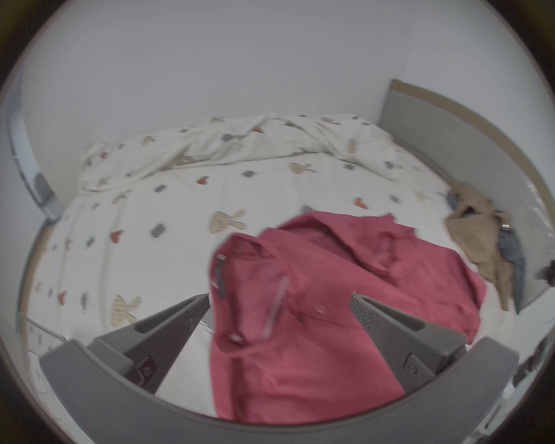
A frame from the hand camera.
Input: The spot at pixel (x=141, y=251) — depth (cm)?
Output: 24.3
Input: The spot at pixel (x=243, y=94) — depth (cm)?
Output: 61.6
Input: The spot at pixel (x=285, y=228) — depth (cm)?
Output: 25.5
Input: The spot at pixel (x=320, y=149) — depth (cm)?
Output: 51.4
Input: The spot at pixel (x=364, y=232) — depth (cm)?
Output: 22.8
Input: The spot at pixel (x=196, y=263) — depth (cm)?
Output: 24.0
Input: Please report the distance between the lens and the spot at pixel (x=282, y=225). Measure in cm.
Output: 25.7
Input: Measure the straight-line distance from the spot at pixel (x=282, y=225) to the spot at pixel (x=285, y=228). Measure in cm.
Output: 0.8
